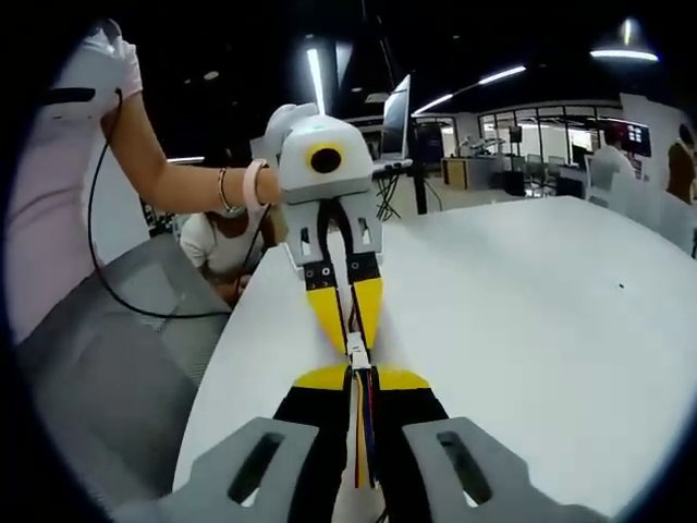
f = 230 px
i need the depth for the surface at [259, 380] 19.8 cm
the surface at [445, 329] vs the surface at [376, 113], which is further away The surface at [376, 113]
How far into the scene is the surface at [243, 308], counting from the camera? 32.9 cm
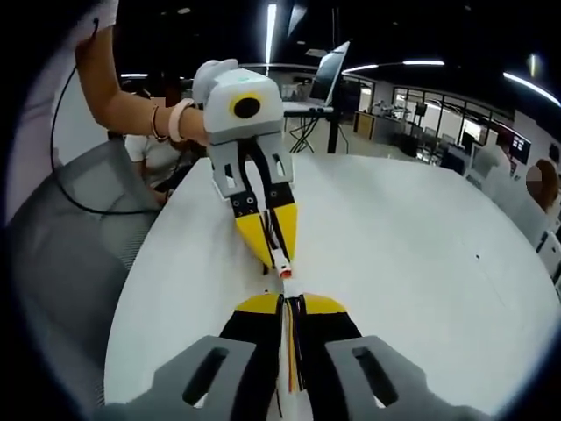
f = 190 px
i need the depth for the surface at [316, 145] 298.6 cm
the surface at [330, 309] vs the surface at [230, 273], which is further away The surface at [230, 273]
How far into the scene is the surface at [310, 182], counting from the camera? 39.6 cm
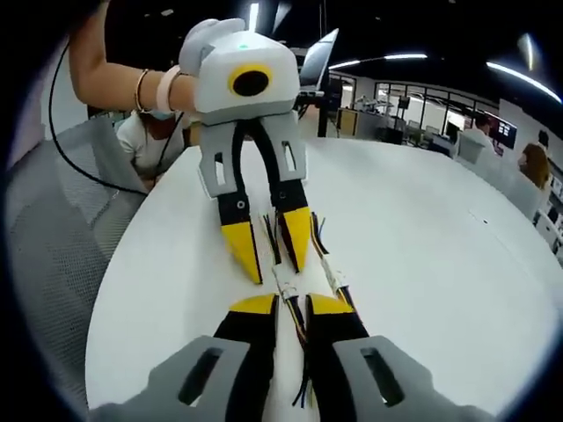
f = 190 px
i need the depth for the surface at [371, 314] 11.2 cm
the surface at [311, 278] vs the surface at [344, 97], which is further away The surface at [344, 97]
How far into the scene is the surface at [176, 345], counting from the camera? 8.4 cm
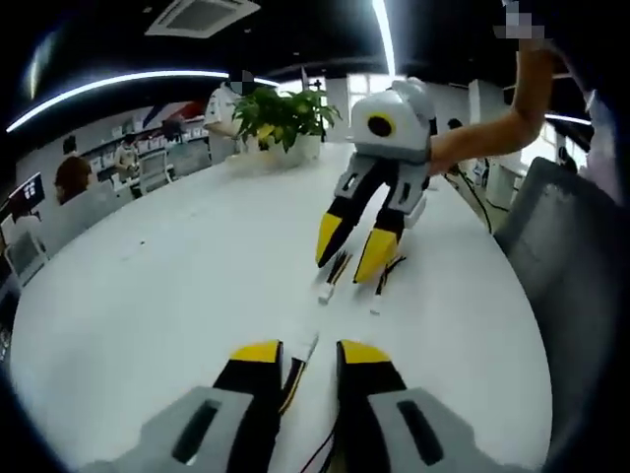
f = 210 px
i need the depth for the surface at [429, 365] 11.2 cm
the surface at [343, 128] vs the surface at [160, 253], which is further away The surface at [343, 128]
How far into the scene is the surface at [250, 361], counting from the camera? 8.2 cm
